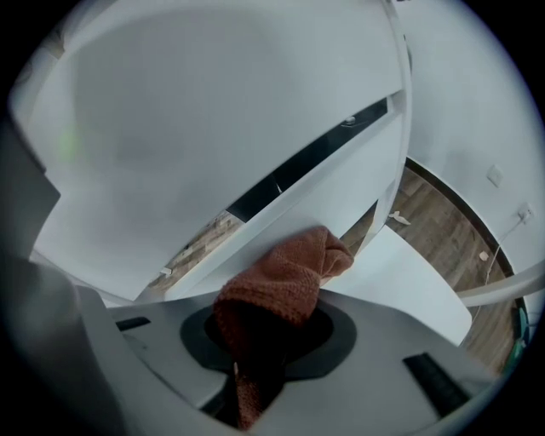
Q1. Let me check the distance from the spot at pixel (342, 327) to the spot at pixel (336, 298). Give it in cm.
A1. 2.9 cm.

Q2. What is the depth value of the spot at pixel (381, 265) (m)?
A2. 0.230 m.

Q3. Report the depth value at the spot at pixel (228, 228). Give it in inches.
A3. 44.9 in.

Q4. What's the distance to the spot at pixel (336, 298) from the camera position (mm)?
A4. 69 mm.

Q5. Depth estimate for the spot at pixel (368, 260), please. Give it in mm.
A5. 251 mm.

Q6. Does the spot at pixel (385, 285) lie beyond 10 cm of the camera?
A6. Yes.

